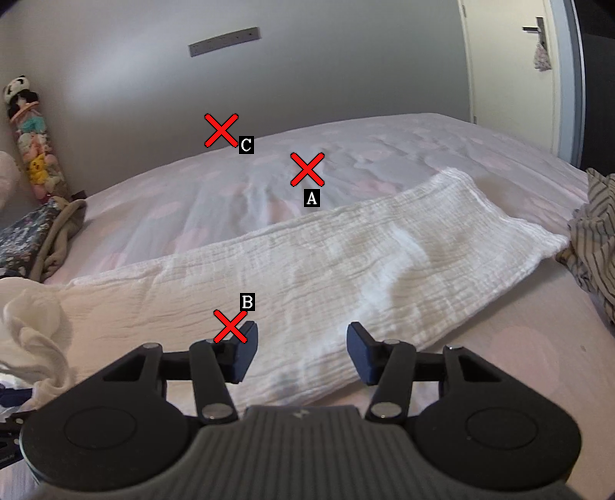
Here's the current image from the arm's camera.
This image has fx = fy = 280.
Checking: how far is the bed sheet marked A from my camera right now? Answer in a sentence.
The distance between the camera and the bed sheet marked A comes out to 57.0cm.
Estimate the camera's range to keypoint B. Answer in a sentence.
Keypoint B appears at a camera distance of 26.1cm.
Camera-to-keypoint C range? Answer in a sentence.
The distance from the camera to keypoint C is 163.5cm.
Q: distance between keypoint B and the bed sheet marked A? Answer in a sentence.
The bed sheet marked A lies at a distance from keypoint B of about 40.3cm.
